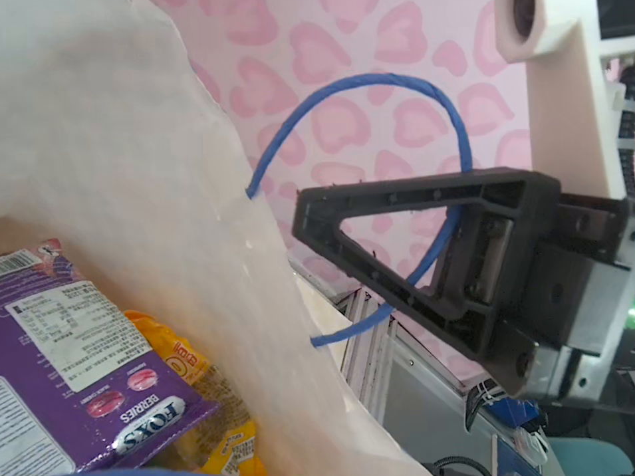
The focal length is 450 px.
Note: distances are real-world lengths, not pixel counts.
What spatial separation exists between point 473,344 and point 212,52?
1.585 feet

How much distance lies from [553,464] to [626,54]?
965 mm

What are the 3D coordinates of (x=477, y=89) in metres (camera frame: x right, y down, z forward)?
(0.177, -0.151, 0.486)

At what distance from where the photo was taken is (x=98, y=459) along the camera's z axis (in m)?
0.258

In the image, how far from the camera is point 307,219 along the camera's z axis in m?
0.160

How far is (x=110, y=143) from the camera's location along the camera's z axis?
279 mm

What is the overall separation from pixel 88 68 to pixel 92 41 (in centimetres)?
1.6

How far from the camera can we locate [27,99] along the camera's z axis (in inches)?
10.35

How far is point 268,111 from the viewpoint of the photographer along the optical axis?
574 mm

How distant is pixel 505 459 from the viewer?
751 millimetres

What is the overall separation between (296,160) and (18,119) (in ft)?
1.172

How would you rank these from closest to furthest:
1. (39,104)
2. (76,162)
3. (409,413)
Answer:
(39,104) → (76,162) → (409,413)

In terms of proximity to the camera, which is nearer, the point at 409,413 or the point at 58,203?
the point at 58,203

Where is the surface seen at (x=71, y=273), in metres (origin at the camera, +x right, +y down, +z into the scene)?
(-0.144, 0.023, 0.311)

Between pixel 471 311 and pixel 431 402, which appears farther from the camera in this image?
pixel 431 402

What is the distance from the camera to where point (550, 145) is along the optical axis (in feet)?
0.557

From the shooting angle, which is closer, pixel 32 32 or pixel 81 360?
pixel 32 32

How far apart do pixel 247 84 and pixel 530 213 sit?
468mm

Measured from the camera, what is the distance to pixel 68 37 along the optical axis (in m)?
0.235

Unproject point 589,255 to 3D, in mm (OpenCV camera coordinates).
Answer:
(86, 5, 127)

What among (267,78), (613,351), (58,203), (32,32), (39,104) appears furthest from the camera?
(267,78)

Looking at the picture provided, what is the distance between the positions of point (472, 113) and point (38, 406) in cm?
45.4

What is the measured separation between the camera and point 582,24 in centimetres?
14.1
